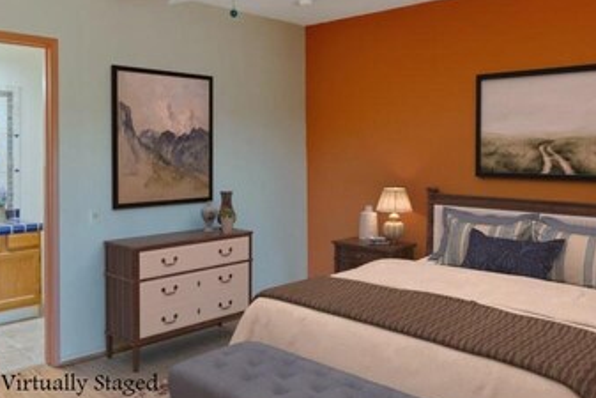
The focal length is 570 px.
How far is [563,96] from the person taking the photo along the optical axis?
419cm

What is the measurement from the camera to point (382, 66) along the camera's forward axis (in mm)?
5113

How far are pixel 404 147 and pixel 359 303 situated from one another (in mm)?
2279

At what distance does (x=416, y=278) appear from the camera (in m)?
3.68

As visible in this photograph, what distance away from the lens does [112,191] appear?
4124 mm

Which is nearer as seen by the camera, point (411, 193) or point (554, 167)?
point (554, 167)

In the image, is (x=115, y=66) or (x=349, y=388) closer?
(x=349, y=388)

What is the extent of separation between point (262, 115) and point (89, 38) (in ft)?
6.04

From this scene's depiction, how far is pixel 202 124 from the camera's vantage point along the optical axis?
186 inches

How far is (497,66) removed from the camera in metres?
4.48

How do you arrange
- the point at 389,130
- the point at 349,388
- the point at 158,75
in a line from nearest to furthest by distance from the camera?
the point at 349,388, the point at 158,75, the point at 389,130

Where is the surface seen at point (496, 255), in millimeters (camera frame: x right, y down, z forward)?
(1276, 363, 3947)

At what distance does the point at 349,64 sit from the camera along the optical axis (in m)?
5.36

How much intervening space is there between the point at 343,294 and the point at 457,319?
634 mm

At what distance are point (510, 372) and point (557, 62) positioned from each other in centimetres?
266

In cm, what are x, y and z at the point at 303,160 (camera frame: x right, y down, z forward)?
(4, -39, 574)

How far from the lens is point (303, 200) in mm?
5765

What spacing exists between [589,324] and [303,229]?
3206 mm

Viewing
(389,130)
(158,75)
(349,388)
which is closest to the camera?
(349,388)

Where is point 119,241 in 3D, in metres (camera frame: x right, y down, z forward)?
(-1.31, 0.31, 4.07)

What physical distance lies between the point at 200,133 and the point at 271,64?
1.10 metres

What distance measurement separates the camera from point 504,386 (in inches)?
92.1

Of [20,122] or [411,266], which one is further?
[20,122]
